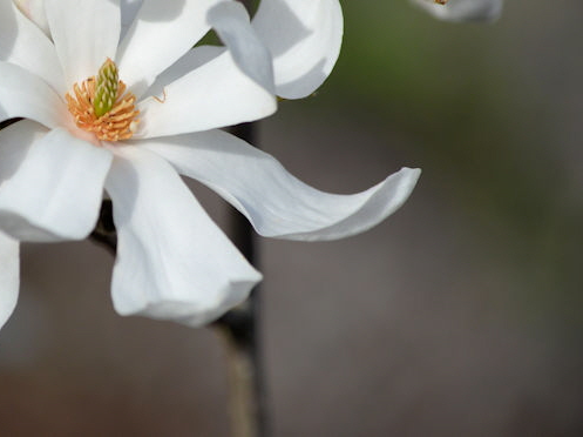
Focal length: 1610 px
The span of the green pistil cone at x=106, y=88 from edge to edge is 0.4 centimetres.
